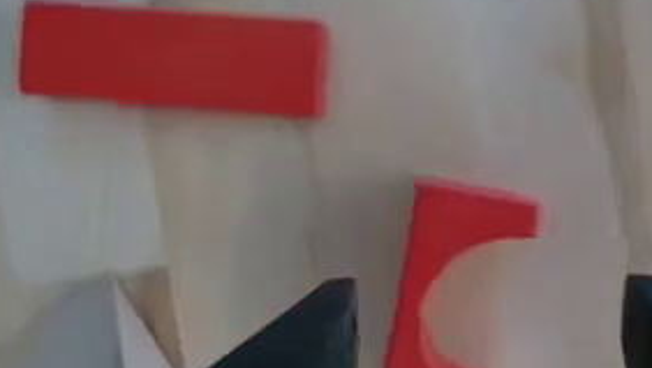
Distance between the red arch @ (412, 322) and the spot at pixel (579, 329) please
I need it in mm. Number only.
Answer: 50
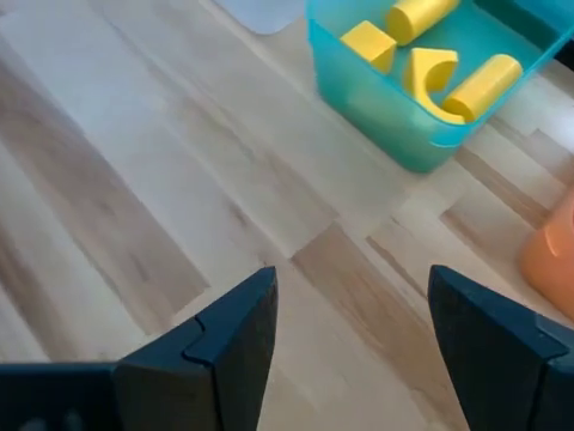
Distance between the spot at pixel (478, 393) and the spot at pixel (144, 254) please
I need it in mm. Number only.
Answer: 209
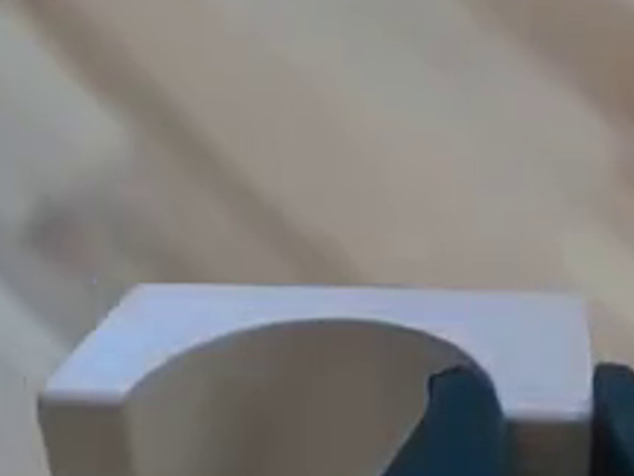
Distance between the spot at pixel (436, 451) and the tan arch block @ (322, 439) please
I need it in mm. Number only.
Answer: 41
